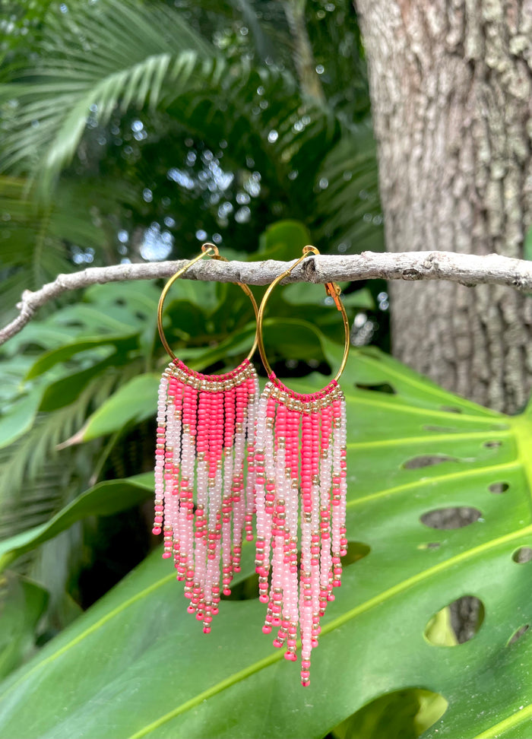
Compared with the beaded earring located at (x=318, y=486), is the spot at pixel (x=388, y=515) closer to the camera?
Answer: No
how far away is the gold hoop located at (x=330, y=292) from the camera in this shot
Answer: I'd estimate 21.4 centimetres.
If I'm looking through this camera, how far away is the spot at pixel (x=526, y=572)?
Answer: It's roughly 21.9 centimetres from the lens.
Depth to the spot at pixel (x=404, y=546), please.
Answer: That's 24.1 centimetres.
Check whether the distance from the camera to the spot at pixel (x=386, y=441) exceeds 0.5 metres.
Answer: No
